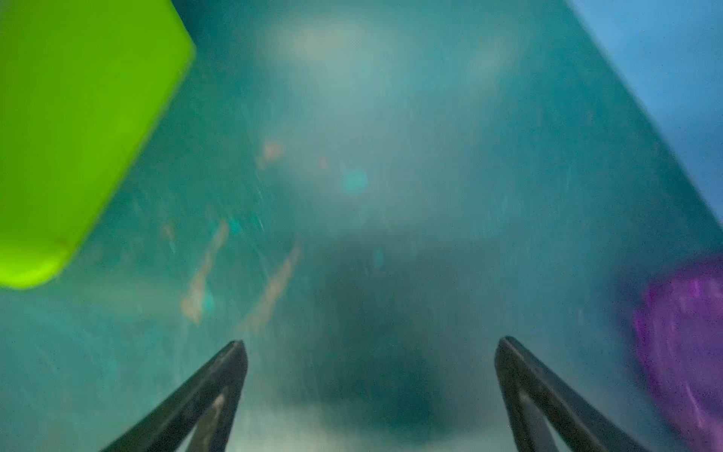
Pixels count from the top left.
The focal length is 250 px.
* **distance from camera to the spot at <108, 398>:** 5.3 inches.
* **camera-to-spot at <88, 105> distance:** 5.9 inches.
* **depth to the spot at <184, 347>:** 5.7 inches.
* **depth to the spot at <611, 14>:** 10.7 inches.
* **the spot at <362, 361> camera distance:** 5.6 inches.
